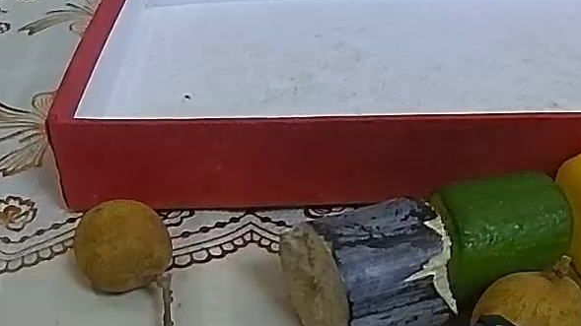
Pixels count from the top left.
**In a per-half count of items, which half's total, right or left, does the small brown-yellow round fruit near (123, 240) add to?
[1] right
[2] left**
[2]

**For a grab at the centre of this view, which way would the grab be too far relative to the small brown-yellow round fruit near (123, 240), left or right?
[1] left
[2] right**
[2]

